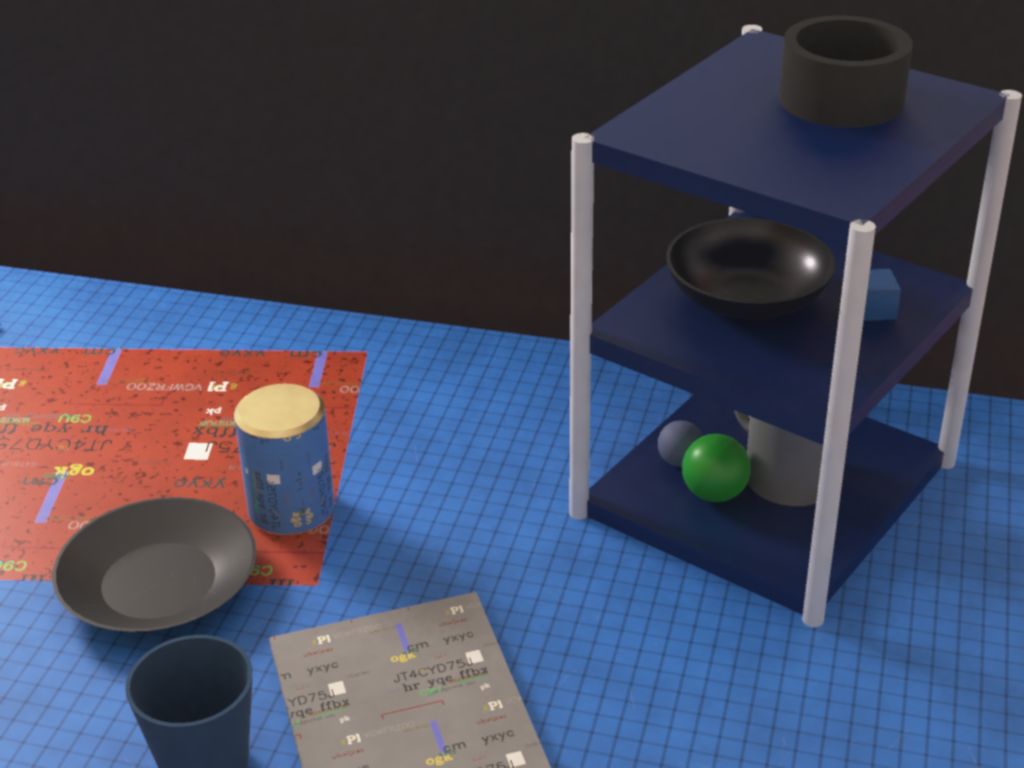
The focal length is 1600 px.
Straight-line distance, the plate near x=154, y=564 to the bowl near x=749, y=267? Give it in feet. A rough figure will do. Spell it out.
Two feet.

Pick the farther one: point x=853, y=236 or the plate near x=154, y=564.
The plate near x=154, y=564.

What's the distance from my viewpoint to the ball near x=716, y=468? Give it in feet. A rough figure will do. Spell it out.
Four feet.

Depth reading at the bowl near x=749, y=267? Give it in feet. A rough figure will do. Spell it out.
Four feet.

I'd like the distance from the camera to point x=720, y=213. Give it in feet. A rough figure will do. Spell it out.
Five feet.

